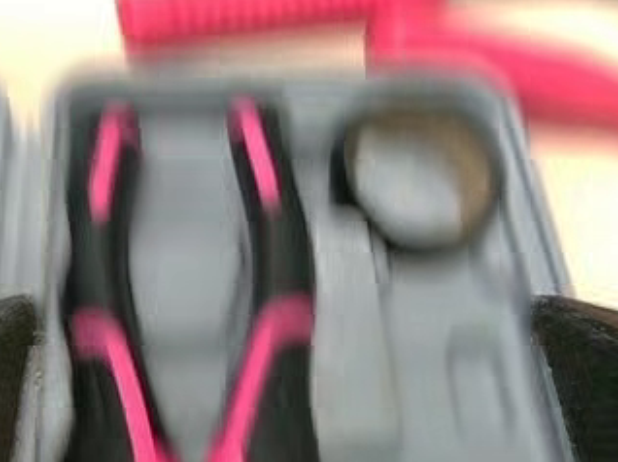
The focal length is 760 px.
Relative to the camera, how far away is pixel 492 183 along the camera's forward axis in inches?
7.58

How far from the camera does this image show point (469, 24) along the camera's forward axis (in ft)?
0.744

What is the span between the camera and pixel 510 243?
0.634 feet

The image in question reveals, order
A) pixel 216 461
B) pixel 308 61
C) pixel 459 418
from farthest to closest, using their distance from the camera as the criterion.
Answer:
1. pixel 308 61
2. pixel 459 418
3. pixel 216 461

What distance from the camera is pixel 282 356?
0.504 ft

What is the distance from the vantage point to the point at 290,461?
14.4cm

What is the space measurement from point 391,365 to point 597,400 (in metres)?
0.090

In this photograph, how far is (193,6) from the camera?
212mm

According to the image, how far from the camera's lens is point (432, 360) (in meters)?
0.179

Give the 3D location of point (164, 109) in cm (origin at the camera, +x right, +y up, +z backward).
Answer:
(-3.7, 3.1, -19.4)

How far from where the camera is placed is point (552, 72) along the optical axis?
0.220 m

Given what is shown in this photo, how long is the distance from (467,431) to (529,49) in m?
0.111

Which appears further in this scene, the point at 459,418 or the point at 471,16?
the point at 471,16

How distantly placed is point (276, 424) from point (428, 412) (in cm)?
4.2

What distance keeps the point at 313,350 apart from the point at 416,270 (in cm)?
3.4

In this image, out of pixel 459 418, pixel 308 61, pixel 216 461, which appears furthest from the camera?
pixel 308 61

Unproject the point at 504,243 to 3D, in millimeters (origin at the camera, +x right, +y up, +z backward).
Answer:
(48, -3, -196)

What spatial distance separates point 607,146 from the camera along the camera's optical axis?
0.233 m

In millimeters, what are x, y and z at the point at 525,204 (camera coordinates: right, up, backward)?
(53, 6, -195)

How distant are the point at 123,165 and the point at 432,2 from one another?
4.51 inches

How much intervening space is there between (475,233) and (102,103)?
3.82 inches

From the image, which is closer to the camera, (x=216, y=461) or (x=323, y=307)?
(x=216, y=461)

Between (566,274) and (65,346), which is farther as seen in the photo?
(566,274)
